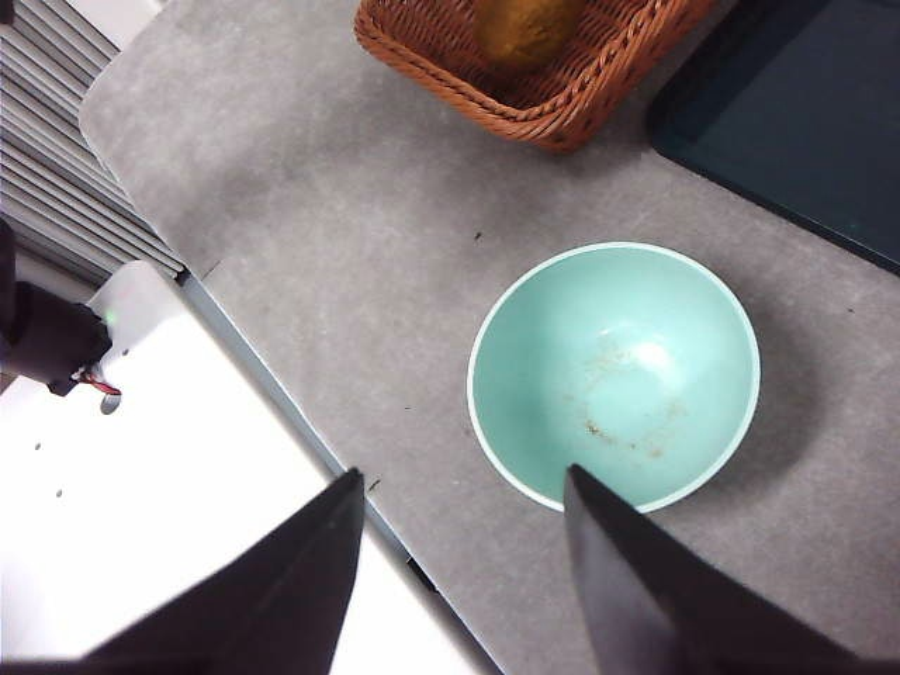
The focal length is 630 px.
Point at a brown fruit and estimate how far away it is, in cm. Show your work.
Position in the image: (523, 28)
Edges: (474, 35), (573, 35)
Size in pixels = 573 - 474 = 99 px
True size ≈ 5.9 cm
Distance from the camera = focal length × true size / size in pixels = 630 × 5.9 / 99 = 37.5 cm
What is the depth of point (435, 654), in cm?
30.1
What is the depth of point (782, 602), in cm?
25.6
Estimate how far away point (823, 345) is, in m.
0.287
